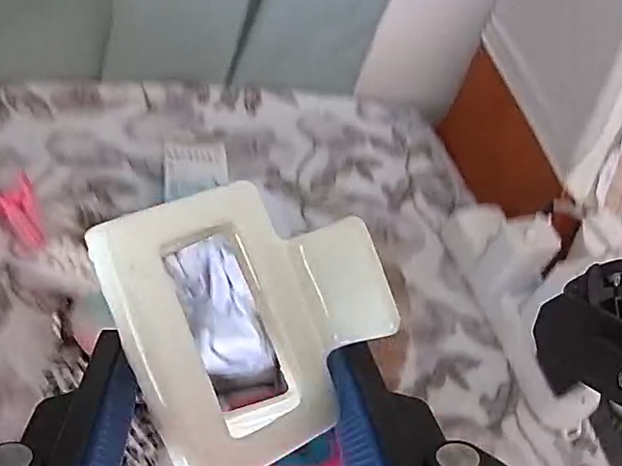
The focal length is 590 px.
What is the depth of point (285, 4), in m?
0.534
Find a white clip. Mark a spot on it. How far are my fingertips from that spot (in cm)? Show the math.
Where the fingertips would meet: at (235, 346), depth ≈ 13.1 cm
White clip: at (322, 291), depth ≈ 11.2 cm
Forward = object depth - fingertip depth = 11.2 - 13.1 = -1.9 cm
Right of the fingertips ≈ 1.7 cm
Down from the fingertips ≈ -1.6 cm
Straight-line distance = √(forward² + right² + down²) = √((-1.9)² + 1.7² + (-1.6)²) = 3.0 cm
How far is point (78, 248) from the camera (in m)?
0.371
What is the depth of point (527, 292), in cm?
37.2
